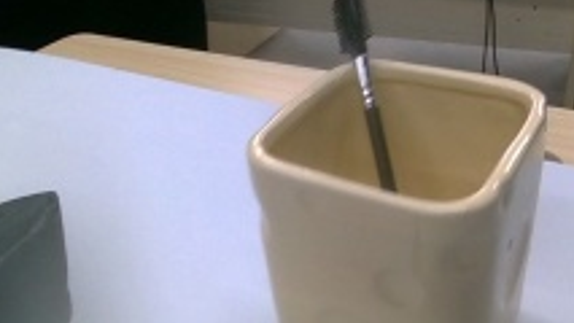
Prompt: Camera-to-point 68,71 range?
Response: 54.8 cm

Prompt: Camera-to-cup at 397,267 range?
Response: 16.8 cm

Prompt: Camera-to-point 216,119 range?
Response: 43.5 cm

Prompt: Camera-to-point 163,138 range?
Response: 42.2 cm

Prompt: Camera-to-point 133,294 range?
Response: 29.3 cm

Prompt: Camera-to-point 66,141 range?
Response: 43.4 cm

